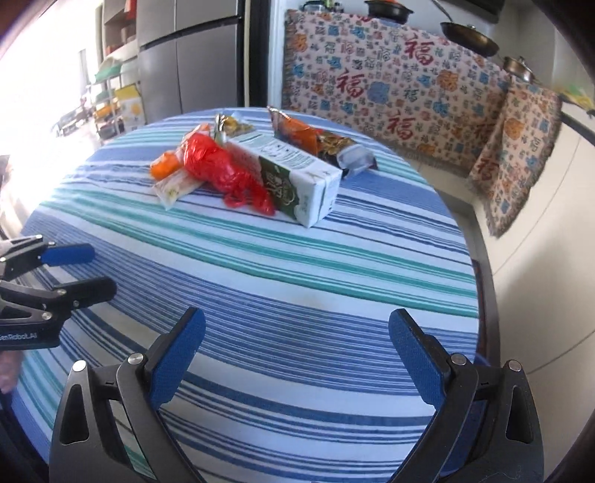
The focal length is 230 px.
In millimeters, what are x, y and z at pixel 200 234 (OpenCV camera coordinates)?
(-78, -9, 178)

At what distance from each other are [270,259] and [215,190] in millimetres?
106

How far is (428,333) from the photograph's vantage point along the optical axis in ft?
0.438

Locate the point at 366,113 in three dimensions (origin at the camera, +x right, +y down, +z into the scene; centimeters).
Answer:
(29.5, -54.7, 80.1)

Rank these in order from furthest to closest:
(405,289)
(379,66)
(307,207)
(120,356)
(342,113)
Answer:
(342,113) > (379,66) > (307,207) > (405,289) > (120,356)

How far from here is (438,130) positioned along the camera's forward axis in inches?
28.23

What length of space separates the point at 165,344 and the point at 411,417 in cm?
13.8

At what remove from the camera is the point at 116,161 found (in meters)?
0.268

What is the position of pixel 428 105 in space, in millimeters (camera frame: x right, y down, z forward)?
(524, -551, 662)

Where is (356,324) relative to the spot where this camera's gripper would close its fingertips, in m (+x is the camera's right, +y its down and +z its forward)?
(0.038, 0.015, 0.008)

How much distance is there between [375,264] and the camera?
172 millimetres

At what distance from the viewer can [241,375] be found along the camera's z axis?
0.111 meters

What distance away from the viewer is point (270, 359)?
12.0 centimetres

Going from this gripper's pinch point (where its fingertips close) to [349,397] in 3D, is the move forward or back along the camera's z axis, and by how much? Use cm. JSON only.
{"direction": "back", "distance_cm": 2.3}

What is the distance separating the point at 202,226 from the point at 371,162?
190 millimetres

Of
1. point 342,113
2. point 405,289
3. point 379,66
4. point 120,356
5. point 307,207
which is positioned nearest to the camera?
point 120,356

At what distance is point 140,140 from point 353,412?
0.479m

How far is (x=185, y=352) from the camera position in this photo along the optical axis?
3.28 inches

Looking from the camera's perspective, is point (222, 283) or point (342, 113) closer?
point (222, 283)

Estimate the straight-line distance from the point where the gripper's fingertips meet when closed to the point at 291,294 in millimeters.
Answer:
21

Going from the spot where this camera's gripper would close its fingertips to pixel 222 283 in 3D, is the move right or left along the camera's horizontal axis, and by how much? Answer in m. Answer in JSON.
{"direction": "left", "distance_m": 0.051}

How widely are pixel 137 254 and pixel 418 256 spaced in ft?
0.791

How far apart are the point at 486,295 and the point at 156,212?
992mm

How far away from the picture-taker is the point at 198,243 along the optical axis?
172mm

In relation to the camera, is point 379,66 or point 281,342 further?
point 379,66

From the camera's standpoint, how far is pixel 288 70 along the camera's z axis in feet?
2.532
